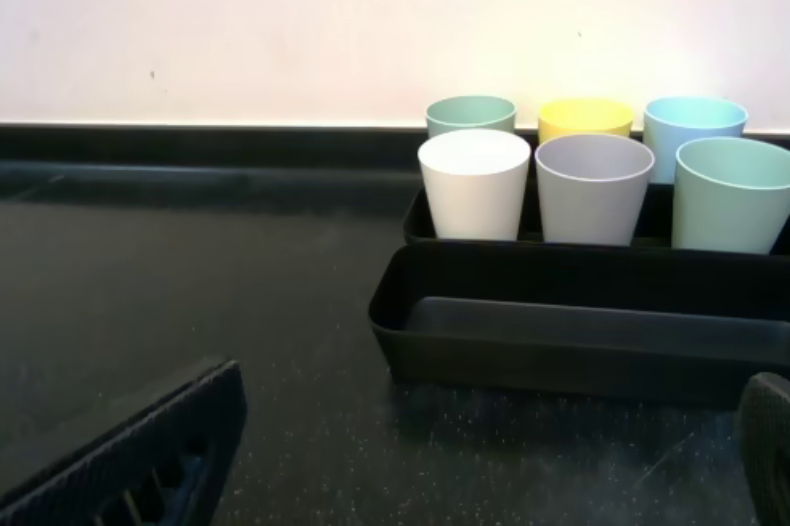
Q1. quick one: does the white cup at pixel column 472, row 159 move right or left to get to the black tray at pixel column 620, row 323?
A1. right

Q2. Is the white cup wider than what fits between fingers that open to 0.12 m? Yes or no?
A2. No.

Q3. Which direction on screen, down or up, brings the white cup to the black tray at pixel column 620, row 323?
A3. down

